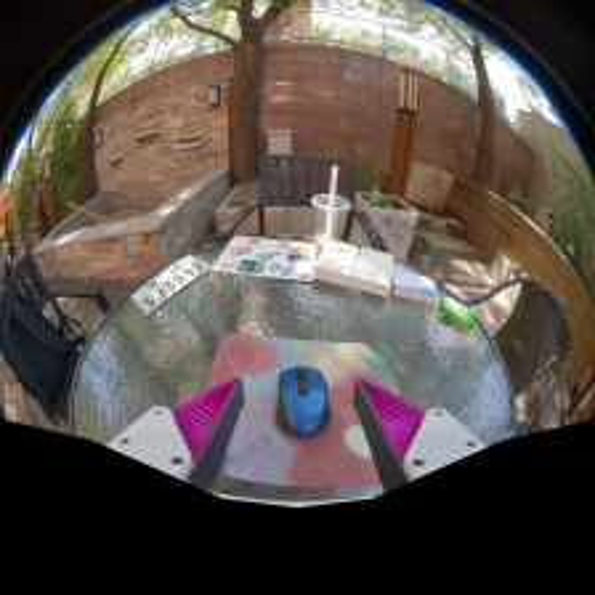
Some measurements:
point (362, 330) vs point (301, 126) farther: point (301, 126)
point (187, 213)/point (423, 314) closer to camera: point (423, 314)
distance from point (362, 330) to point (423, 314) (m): 0.14
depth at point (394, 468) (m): 0.06
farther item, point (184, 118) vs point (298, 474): point (184, 118)
